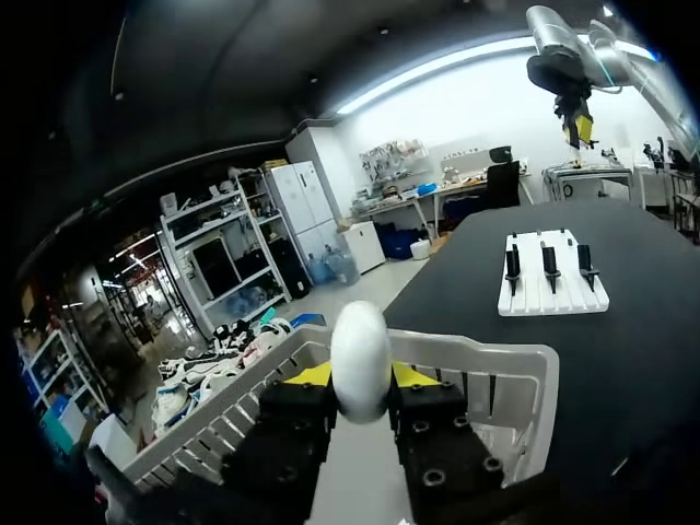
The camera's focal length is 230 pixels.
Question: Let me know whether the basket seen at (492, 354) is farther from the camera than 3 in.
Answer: yes

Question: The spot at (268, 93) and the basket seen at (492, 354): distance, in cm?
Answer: 406.6 cm

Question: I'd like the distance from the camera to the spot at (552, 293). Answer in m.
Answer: 0.227 m

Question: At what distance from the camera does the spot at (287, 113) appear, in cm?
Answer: 313.1 cm

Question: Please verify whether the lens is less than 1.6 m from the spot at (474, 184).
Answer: no

